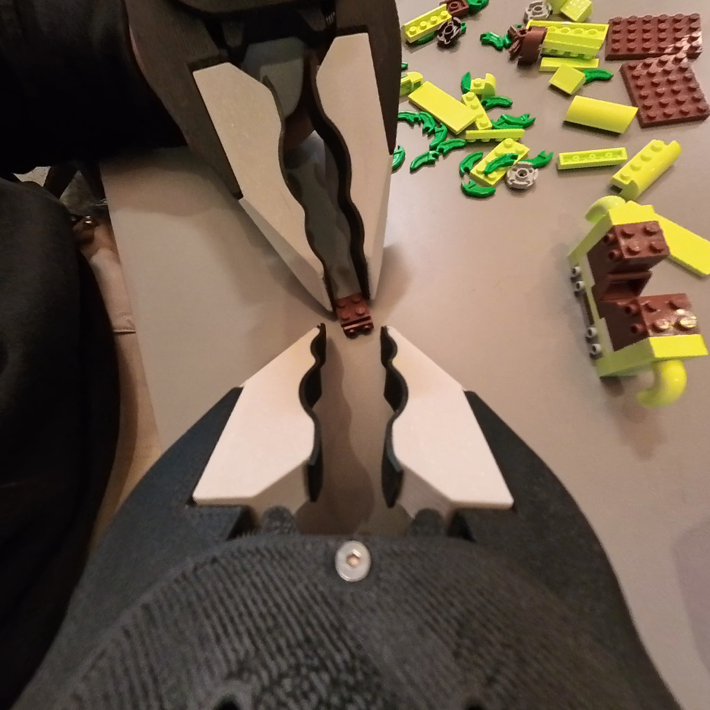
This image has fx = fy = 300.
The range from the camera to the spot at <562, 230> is 15.9 centimetres.
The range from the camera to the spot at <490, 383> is 14.2 centimetres.
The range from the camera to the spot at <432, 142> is 18.4 centimetres.
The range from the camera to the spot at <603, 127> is 16.8 centimetres.
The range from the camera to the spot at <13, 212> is 17.1 centimetres.
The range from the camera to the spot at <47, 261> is 16.5 centimetres.
